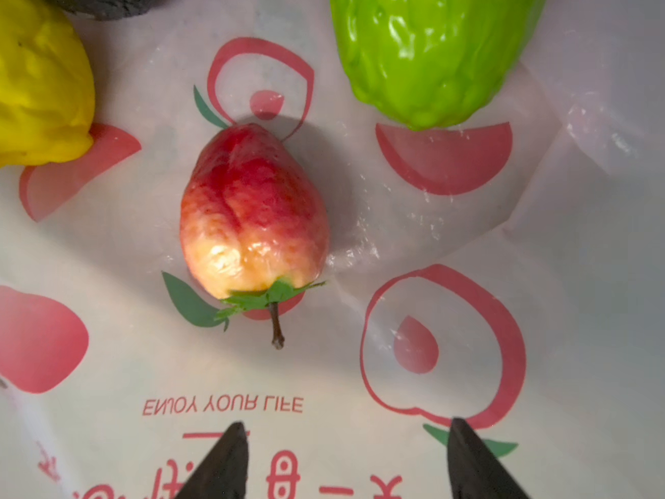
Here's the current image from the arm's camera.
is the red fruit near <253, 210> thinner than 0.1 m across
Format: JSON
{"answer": true}
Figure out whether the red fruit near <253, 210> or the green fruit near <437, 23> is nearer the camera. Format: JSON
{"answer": "green fruit"}
